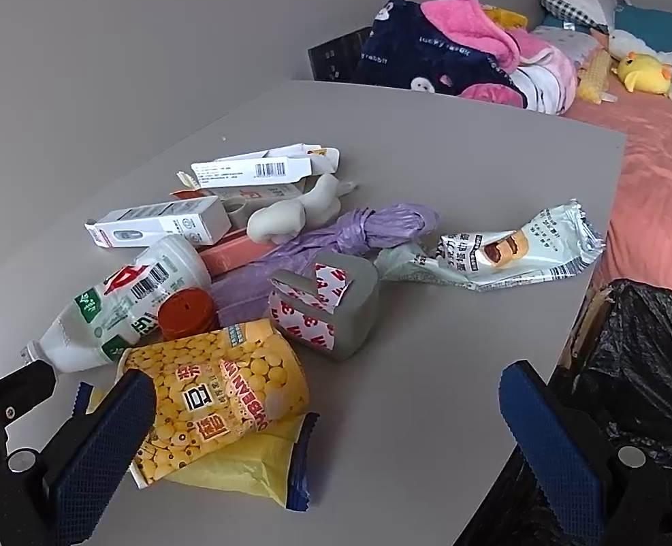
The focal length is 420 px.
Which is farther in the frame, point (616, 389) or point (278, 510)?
point (616, 389)

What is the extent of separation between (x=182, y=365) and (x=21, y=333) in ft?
0.728

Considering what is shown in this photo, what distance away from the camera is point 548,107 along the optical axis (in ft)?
2.424

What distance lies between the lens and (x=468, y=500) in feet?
0.520

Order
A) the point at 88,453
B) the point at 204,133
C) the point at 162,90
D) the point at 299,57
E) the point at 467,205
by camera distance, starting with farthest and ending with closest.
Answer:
1. the point at 299,57
2. the point at 204,133
3. the point at 162,90
4. the point at 467,205
5. the point at 88,453

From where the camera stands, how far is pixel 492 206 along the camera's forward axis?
29.9 centimetres

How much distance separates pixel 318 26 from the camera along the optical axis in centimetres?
61.2

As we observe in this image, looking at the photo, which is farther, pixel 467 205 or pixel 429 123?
pixel 429 123

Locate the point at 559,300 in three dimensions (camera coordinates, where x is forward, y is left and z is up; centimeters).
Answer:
(22.5, -13.3, -1.8)

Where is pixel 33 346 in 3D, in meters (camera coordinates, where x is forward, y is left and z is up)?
(0.215, 0.194, -0.050)

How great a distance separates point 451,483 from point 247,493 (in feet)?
0.303

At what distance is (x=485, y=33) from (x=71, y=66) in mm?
582

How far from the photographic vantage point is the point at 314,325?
219 millimetres

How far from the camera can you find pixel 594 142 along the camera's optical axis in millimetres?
343

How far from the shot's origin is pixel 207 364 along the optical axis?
0.609 feet

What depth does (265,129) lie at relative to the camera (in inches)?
18.90

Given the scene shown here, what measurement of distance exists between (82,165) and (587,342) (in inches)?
22.69

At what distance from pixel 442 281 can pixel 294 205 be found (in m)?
0.099

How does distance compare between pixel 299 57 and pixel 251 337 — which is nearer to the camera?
pixel 251 337

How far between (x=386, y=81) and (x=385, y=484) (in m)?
0.615

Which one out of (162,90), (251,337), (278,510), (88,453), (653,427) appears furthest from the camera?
(162,90)

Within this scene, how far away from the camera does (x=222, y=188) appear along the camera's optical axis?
0.339 metres

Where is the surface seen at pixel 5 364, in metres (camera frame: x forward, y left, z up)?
(0.262, 0.274, -0.081)
